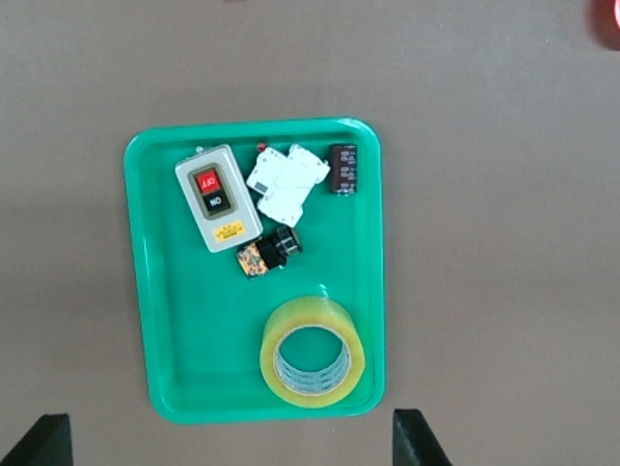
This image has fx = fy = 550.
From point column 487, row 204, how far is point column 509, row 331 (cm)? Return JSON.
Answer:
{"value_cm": 15.4}
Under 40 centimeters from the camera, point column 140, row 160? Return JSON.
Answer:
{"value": false}
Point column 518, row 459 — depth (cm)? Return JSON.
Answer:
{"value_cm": 68.3}
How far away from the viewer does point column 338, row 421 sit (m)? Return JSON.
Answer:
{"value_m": 0.658}
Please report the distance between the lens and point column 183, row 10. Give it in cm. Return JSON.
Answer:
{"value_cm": 53.6}
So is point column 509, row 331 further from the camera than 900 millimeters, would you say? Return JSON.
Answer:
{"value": false}
